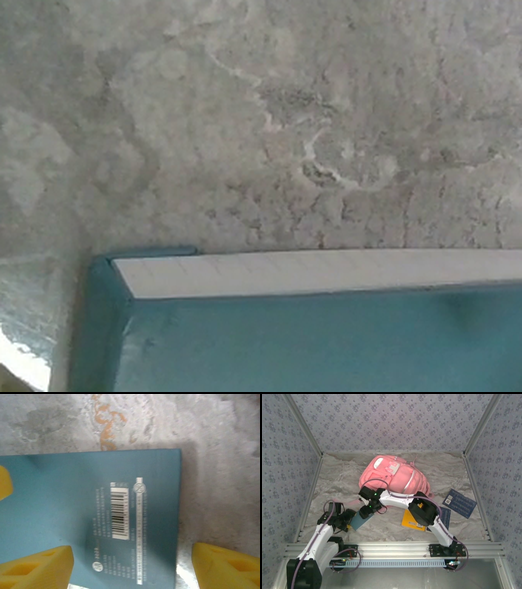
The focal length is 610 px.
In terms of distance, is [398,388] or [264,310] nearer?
[264,310]

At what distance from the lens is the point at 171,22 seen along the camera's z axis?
74 mm

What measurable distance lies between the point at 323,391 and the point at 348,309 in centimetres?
1.5

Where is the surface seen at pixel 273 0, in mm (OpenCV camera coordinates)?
(2, -25, 78)

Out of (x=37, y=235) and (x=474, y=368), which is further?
(x=474, y=368)

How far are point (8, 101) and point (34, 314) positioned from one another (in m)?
0.03

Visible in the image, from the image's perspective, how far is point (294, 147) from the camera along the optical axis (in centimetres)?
9.0

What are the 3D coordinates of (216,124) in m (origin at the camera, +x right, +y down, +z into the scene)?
(-0.006, -0.010, 0.082)

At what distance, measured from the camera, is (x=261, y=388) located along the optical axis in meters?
0.09

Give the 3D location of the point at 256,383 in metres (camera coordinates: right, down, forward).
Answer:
(-0.001, 0.027, 0.086)

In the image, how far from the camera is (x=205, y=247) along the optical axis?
0.09m

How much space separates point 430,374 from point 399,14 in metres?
0.06

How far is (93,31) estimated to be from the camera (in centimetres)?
7.0

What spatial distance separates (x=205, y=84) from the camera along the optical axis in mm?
79

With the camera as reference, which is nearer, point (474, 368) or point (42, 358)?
point (42, 358)

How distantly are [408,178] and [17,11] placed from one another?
0.07 metres

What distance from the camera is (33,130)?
0.07m

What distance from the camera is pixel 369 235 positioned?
0.10 m

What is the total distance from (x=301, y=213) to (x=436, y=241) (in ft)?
0.11

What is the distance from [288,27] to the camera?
0.08m

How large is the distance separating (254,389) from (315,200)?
3.0cm
